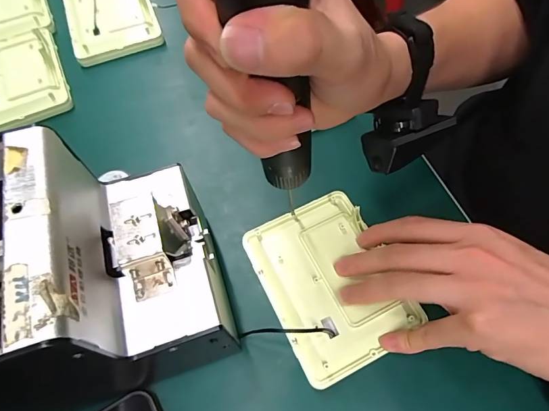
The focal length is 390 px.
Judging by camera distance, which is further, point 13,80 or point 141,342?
point 13,80

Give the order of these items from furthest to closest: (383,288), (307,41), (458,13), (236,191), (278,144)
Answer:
(236,191) > (458,13) > (383,288) > (278,144) > (307,41)

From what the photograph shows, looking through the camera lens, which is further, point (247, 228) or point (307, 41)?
point (247, 228)

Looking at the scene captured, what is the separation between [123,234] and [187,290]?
50mm

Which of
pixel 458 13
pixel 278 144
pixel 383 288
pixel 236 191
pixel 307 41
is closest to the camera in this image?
pixel 307 41

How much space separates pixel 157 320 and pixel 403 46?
0.736 ft

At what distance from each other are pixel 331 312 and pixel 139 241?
0.145m

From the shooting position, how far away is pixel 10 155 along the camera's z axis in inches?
8.35

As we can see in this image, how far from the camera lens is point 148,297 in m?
0.238

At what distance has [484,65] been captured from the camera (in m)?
0.305

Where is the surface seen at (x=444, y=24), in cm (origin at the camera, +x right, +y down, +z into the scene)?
(12.6, -13.4, 28.2)

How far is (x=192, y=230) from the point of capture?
0.884 feet

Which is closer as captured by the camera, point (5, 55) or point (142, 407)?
point (142, 407)

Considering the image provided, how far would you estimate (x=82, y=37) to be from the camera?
464 mm

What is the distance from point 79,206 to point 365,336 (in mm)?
217

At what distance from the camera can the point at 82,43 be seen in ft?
1.496

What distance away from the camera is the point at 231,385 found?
0.932 ft

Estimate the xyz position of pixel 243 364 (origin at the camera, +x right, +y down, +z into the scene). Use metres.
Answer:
(-0.022, 0.119, 0.290)

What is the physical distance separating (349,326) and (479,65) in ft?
0.758

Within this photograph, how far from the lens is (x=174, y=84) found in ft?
1.439

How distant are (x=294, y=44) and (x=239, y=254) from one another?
21.7 centimetres

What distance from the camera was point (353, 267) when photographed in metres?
0.284

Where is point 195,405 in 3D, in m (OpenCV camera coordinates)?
(-0.056, 0.143, 0.279)
